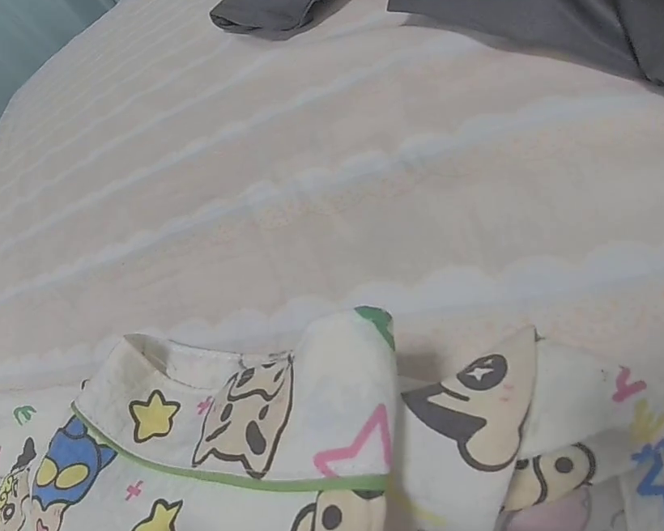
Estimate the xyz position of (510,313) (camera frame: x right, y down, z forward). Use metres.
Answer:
(0.060, 0.014, 0.140)

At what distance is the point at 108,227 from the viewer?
27.5 centimetres

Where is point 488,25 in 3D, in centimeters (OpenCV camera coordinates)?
(8.6, -12.3, 21.0)

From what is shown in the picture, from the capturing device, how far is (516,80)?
201mm

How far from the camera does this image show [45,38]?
116.8 centimetres

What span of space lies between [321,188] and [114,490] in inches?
6.39

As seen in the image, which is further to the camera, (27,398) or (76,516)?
(27,398)

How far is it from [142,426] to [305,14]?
1.033 feet

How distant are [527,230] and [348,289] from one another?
7.0 cm

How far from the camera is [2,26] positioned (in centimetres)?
107.9

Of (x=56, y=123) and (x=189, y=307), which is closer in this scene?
(x=189, y=307)

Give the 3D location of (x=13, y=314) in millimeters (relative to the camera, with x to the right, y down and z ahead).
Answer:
(-254, 32, 272)

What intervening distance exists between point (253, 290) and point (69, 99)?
61.8 cm

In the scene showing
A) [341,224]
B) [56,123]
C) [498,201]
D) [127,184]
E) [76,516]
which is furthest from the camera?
[56,123]

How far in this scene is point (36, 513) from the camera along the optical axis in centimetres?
12.0

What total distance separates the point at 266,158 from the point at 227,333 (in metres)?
0.11

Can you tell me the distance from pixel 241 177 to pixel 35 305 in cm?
18.9

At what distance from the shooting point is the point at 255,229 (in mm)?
210

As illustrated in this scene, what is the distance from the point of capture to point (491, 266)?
0.499ft

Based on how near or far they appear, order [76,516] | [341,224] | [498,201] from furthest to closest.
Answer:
[341,224]
[498,201]
[76,516]

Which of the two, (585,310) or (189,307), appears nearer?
(585,310)

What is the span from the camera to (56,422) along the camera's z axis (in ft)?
0.56

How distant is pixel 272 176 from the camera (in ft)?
0.75
